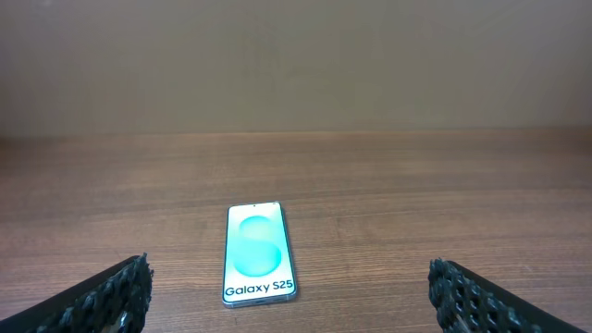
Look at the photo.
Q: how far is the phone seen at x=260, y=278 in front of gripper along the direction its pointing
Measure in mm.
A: 142 millimeters along the approach axis.
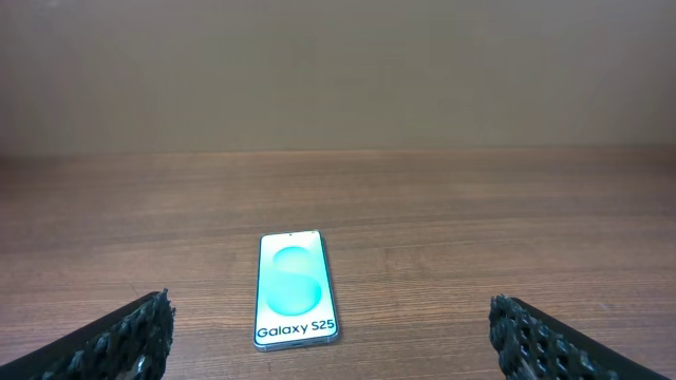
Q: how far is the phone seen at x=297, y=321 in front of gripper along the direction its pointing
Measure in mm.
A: 140 millimeters along the approach axis.
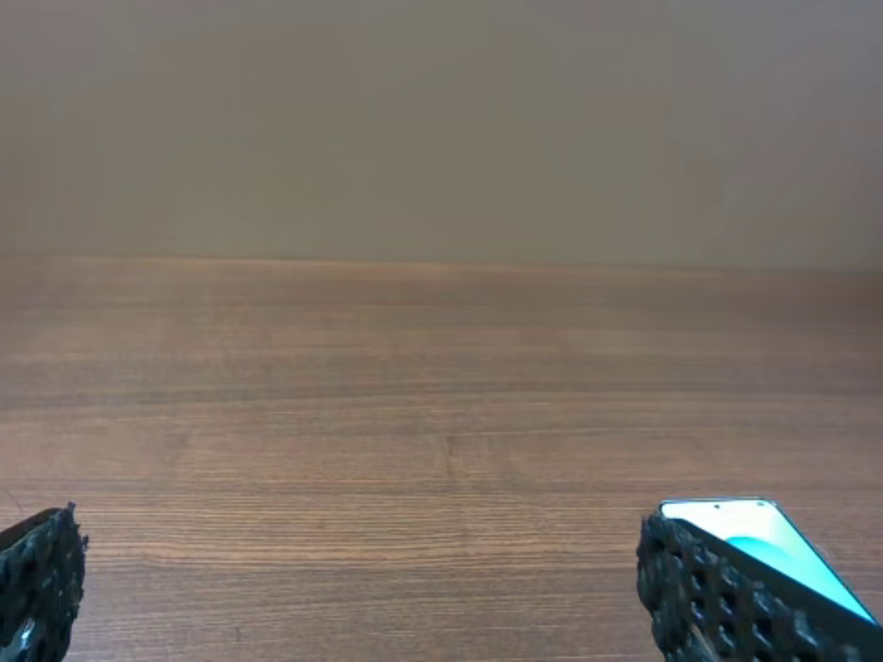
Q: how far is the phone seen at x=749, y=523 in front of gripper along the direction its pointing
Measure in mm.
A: 170 millimeters along the approach axis.
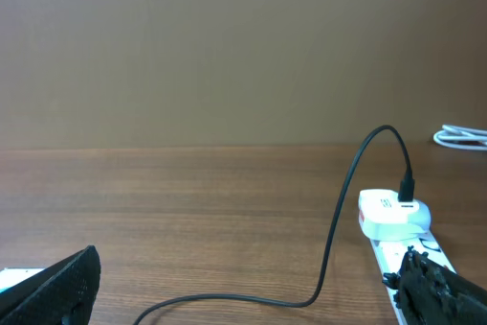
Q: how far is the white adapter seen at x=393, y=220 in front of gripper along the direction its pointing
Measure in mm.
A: 189 millimeters along the approach axis.
